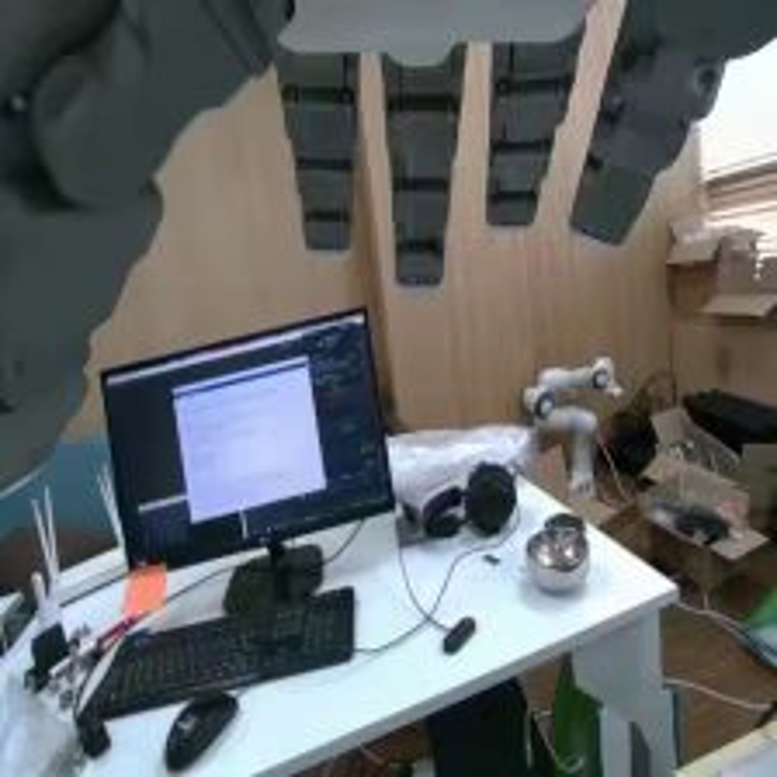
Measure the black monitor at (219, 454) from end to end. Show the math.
Actual size ~ 54.0 cm
Edge pixels: (116, 470), (384, 431)
Size in pixels = sqrt((384 - 116)**2 + (470 - 431)**2) = 271 px
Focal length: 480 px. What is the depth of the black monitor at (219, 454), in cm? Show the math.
Depth = focal length * actual size / size in pixels = 480 * 54.0 / 271 = 95.6 cm
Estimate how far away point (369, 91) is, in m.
2.454
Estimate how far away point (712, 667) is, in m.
1.611
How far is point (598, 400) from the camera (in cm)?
303.8
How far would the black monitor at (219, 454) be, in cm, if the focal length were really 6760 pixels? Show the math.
Depth = focal length * actual size / size in pixels = 6760 * 54.0 / 271 = 1347.0 cm
